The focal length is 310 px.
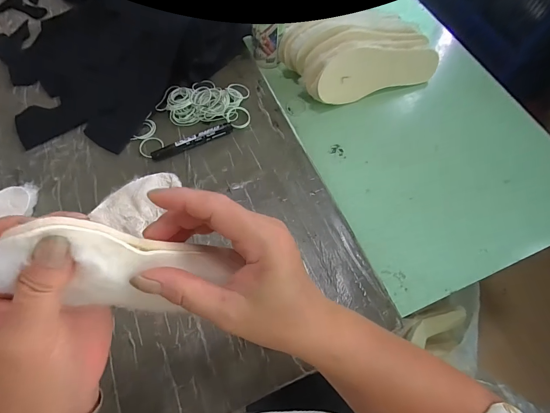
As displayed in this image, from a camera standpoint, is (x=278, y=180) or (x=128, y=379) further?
(x=278, y=180)

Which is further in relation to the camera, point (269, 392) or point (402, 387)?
point (269, 392)

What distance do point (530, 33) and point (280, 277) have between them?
4.911 ft

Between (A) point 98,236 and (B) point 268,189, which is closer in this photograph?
(A) point 98,236

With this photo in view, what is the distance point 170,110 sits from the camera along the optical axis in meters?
0.560

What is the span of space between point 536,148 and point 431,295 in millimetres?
341

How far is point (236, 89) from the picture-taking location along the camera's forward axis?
58.4cm

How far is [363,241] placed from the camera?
1.712 ft

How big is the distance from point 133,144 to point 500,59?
142.3 cm

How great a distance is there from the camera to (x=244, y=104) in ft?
1.867

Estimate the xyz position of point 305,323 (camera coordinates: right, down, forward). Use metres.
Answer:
(0.020, 0.075, 0.200)

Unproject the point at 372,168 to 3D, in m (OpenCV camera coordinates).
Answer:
(0.177, -0.069, 0.567)

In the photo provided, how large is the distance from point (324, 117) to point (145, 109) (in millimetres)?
342

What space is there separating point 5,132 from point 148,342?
0.461 m

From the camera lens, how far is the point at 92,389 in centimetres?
20.5

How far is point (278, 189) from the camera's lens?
1.647 feet

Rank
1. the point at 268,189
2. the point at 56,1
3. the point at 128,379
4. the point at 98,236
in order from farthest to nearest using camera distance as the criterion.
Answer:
the point at 56,1, the point at 268,189, the point at 128,379, the point at 98,236

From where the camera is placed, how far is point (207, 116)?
55.4 cm

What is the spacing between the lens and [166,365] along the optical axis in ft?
1.287

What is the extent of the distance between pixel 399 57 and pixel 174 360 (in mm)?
672

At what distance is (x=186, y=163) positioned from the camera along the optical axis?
0.524 m

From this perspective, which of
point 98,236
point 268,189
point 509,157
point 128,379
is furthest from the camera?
point 509,157

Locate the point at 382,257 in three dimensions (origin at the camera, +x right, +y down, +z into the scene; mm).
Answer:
(174, 83, 504)
